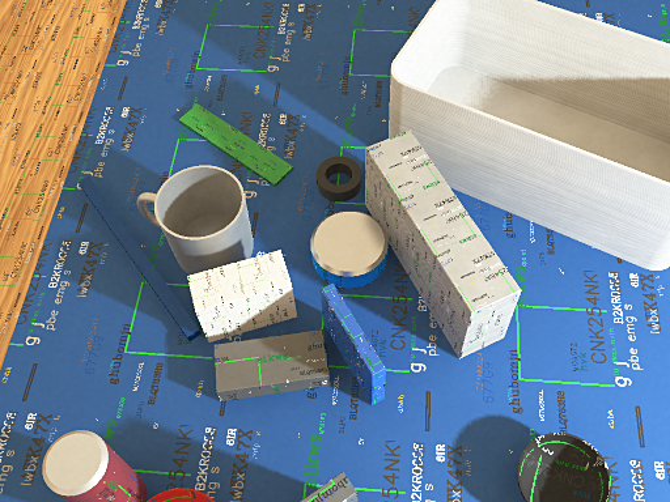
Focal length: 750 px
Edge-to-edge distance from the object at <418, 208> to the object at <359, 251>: 0.5 centimetres
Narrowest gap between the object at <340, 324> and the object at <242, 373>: 0.8 centimetres
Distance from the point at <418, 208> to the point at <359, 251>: 9.4 centimetres
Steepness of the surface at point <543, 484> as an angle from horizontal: 3 degrees
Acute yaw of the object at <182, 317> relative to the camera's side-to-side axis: 53 degrees
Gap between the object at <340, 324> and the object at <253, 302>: 3.0 centimetres
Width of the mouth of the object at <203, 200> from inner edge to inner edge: 8.9 centimetres
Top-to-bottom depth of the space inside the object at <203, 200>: 8.5 centimetres
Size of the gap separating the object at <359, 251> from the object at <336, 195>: 3.4 centimetres
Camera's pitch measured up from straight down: 31 degrees
